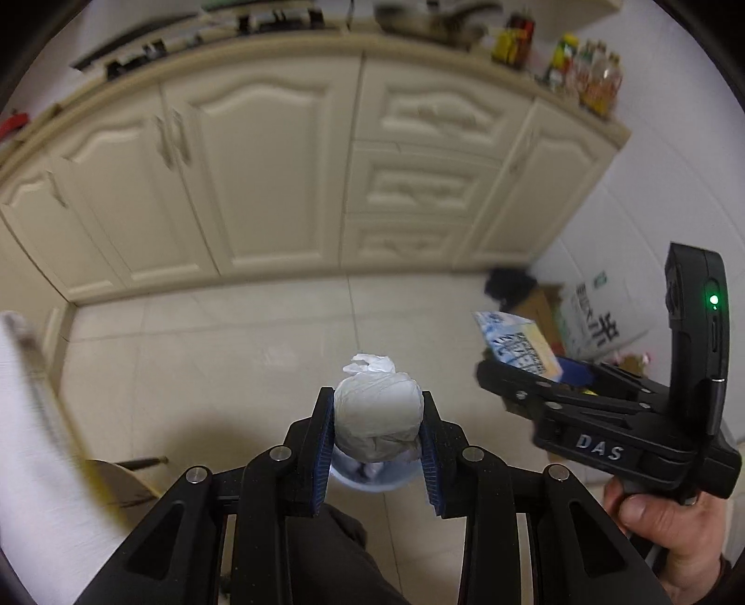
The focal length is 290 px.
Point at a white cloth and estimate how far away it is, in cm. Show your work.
Location: (378, 404)
Opposite edges: (334, 408), (423, 408)
Size in pixels = 423 - 334 = 89 px
Physical size ≈ 3.1 cm
Distance from the camera = focal length × physical size / size in pixels = 290 × 3.1 / 89 = 10.1 cm
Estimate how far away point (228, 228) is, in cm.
53.6
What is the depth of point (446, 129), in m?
0.39
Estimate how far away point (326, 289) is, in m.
0.81
